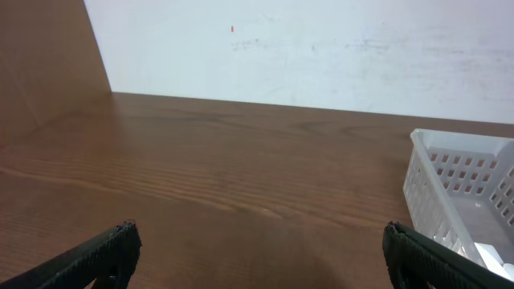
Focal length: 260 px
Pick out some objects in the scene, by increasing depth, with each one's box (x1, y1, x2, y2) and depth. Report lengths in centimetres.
1. white object: [475, 242, 512, 280]; 27.6 cm
2. white plastic basket: [403, 129, 514, 271]; 35.0 cm
3. white object: [85, 0, 514, 124]; 49.0 cm

